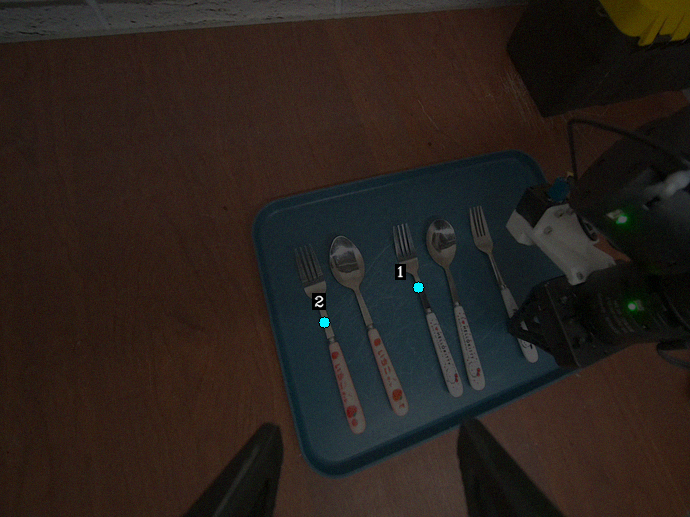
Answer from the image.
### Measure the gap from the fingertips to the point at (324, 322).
21.0 centimetres

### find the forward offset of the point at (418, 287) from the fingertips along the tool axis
21.8 centimetres

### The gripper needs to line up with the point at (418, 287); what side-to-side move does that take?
Right: 5.0 centimetres

